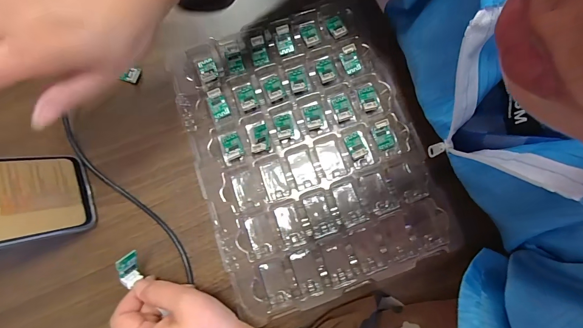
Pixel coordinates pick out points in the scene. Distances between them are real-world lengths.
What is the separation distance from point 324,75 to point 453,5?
5.40 inches

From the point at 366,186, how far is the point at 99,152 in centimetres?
27.3

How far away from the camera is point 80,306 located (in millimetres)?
297

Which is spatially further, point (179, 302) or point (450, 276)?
point (450, 276)

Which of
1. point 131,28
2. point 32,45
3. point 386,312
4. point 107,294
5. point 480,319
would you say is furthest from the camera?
point 107,294

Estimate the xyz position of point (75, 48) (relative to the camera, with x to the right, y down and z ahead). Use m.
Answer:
(-0.127, -0.069, 0.187)

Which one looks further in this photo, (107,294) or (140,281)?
(107,294)

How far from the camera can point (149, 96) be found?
0.334m

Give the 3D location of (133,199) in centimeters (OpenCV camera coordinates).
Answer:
(-15.5, 3.5, 31.3)

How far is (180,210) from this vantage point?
0.309 m

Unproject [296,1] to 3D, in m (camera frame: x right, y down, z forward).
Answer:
(0.006, -0.184, 0.344)

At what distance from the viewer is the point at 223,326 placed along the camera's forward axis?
24.3 centimetres

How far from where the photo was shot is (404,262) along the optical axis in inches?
10.55

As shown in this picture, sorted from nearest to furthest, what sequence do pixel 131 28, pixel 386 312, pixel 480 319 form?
pixel 131 28 < pixel 480 319 < pixel 386 312

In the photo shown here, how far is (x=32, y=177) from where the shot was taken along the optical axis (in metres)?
0.282

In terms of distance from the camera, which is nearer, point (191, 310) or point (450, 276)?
point (191, 310)

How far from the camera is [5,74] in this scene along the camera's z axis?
179mm

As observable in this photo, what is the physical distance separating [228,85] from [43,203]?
19.3 cm

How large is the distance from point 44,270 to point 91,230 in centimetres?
5.3

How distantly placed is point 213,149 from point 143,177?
7.5cm

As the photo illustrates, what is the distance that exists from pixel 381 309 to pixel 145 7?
294mm

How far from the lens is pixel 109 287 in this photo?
299mm

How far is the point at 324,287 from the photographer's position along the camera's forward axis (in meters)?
0.273
